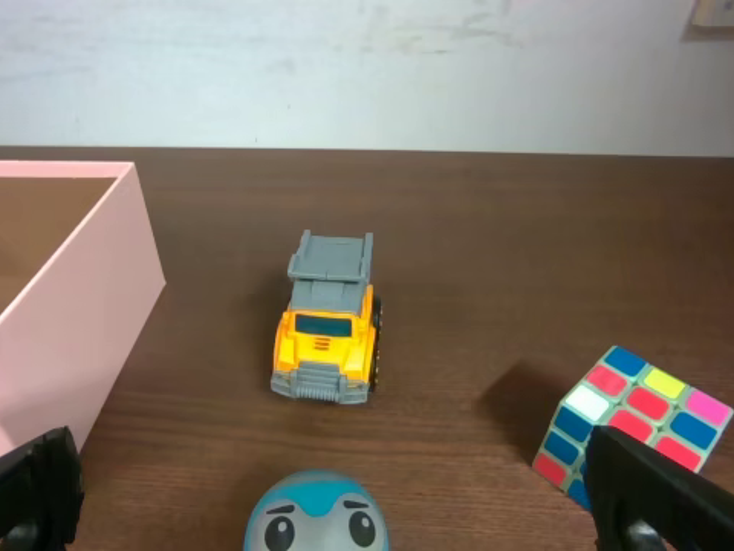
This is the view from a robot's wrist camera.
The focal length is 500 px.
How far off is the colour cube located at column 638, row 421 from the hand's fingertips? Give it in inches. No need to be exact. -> 8 inches
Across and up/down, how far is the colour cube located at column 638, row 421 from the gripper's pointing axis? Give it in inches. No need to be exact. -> Right by 6 inches, then down by 3 inches
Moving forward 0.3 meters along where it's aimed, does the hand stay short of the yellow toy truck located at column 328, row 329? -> No
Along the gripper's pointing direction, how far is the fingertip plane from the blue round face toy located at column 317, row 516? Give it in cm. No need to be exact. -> 6 centimeters
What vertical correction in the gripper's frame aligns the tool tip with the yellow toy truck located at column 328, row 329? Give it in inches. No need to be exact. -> Down by 3 inches
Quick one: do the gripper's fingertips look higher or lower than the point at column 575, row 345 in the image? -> Lower
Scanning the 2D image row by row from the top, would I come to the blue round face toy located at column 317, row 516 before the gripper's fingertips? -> No
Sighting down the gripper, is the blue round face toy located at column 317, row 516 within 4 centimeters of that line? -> No
